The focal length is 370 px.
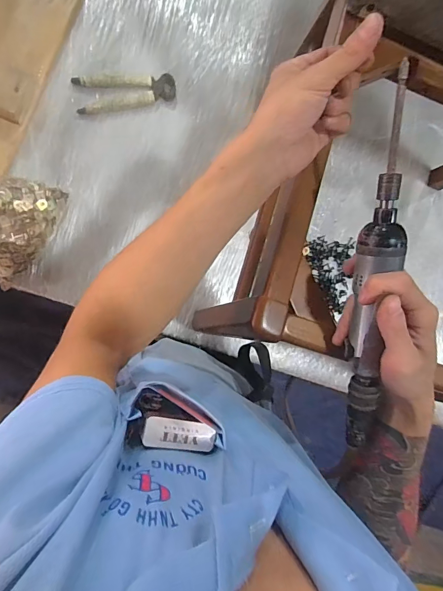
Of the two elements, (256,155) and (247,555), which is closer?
(247,555)

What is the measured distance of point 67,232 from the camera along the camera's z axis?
0.73 meters

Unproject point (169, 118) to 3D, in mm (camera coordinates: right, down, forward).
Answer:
(-107, -360, 767)

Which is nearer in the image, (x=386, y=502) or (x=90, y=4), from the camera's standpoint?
(x=386, y=502)

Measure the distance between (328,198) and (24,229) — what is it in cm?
61.2

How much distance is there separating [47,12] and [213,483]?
2.926 feet

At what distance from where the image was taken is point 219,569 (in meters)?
0.18

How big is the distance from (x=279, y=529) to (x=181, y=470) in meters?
0.08

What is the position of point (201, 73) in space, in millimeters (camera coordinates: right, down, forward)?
(-42, -462, 785)

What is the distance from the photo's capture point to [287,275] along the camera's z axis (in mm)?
370

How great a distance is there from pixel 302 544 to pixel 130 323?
213 mm

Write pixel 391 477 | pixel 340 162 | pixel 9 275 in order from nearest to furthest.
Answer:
pixel 391 477 < pixel 9 275 < pixel 340 162

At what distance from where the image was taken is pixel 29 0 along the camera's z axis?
28.40 inches

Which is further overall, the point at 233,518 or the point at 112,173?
the point at 112,173

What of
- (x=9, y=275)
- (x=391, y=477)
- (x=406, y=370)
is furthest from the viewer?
(x=9, y=275)

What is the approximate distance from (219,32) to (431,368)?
2.616 feet

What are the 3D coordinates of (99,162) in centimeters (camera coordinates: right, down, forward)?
(-24.1, -26.3, 74.1)

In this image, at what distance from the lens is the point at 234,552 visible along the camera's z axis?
0.19 meters

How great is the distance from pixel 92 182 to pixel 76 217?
0.248 feet

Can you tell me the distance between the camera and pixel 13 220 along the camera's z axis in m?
0.65

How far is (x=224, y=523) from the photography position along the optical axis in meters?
0.19

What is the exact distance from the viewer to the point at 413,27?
0.39 m

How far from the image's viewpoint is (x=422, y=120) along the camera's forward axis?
2.999 feet
